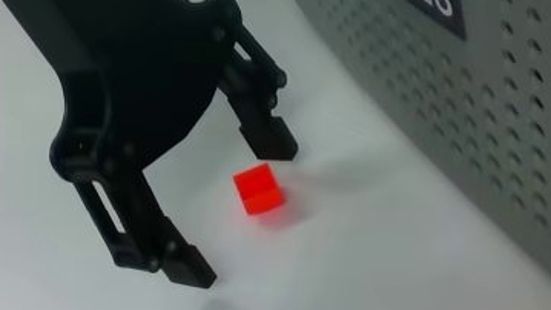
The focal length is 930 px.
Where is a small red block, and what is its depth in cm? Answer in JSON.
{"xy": [258, 189], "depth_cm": 36.8}
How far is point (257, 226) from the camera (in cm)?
37.5
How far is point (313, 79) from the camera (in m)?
0.421
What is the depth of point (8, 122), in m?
0.471
